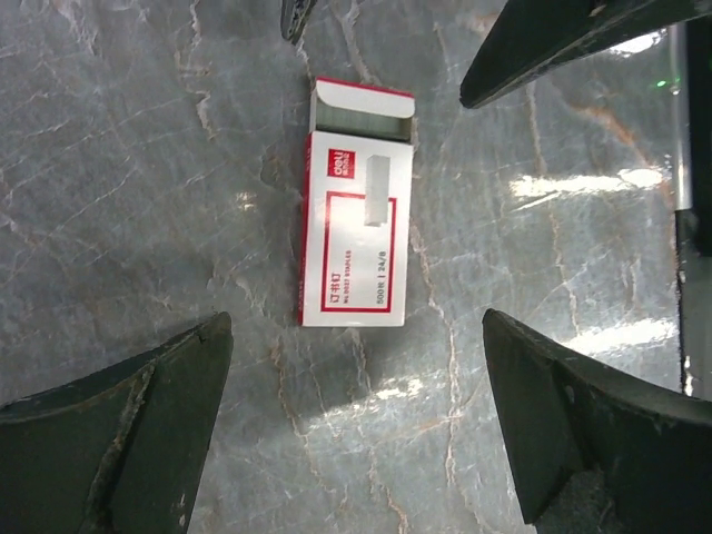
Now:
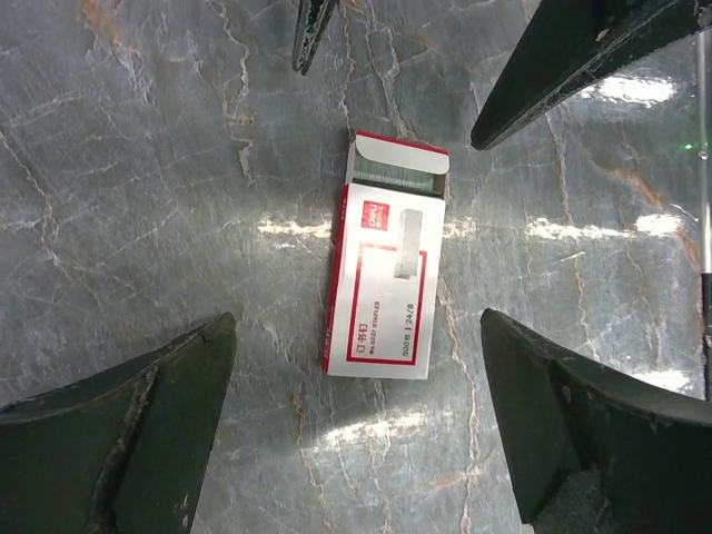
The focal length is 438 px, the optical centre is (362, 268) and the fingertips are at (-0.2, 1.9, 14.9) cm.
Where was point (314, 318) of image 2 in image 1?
[286, 272]
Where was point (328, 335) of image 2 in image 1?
[301, 287]
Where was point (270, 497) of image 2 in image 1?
[255, 450]
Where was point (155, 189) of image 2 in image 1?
[111, 147]
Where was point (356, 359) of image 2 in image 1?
[331, 309]
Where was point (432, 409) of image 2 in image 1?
[411, 356]
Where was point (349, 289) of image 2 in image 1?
[319, 240]
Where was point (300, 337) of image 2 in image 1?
[274, 291]
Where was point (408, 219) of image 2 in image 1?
[376, 166]
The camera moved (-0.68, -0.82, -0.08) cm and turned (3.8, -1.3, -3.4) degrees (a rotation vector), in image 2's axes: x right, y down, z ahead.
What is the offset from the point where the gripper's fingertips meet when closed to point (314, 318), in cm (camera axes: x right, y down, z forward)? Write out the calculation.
Same point in image 1: (286, 272)
Lens distortion: small
Without the rotation = (286, 272) rotated by (-3.8, 1.3, 3.4) degrees = (295, 297)
Parallax in y = 297 − 318 = -21 px
Pixels from centre = 297 − 268 = 29 px
Depth = (focal length × move down − pixels from centre × move ahead) ÷ parallax = (438 × (-0.82) − 29 × (-0.08)) ÷ (-21) = (-359.16 − (-2.32)) ÷ (-21) = -356.84 ÷ (-21) = 17.0 cm
Right of the camera = (x − centre x) × depth ÷ focal length = (314 − 362) × 17.0 ÷ 438 = -1.9 cm
Down from the camera = (y − centre y) × depth ÷ focal length = (318 − 268) × 17.0 ÷ 438 = 1.9 cm
From the fingertips = (right, down, depth) − fingertips = (-1.9, 1.9, 17.0) − (-0.2, 1.9, 14.9) = (-1.7, 0.0, 2.1) cm
Would closing now pinch that exact spot? maybe
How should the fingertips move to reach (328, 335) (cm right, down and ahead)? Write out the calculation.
Same point in image 1: (301, 287)
Lens distortion: small
Without the rotation = (301, 287) rotated by (-3.8, 1.3, 3.4) degrees = (309, 313)
Parallax in y = 313 − 335 = -22 px
Pixels from centre = 313 − 268 = 45 px
Depth = (focal length × move down − pixels from centre × move ahead) ÷ parallax = (438 × (-0.82) − 45 × (-0.08)) ÷ (-22) = (-359.16 − (-3.6)) ÷ (-22) = -355.56 ÷ (-22) = 16.2 cm
Right of the camera = (x − centre x) × depth ÷ focal length = (328 − 362) × 16.2 ÷ 438 = -1.3 cm
Down from the camera = (y − centre y) × depth ÷ focal length = (335 − 268) × 16.2 ÷ 438 = 2.5 cm
From the fingertips = (right, down, depth) − fingertips = (-1.3, 2.5, 16.2) − (-0.2, 1.9, 14.9) = (-1.1, 0.6, 1.3) cm
Would closing now pinch that exact spot? maybe
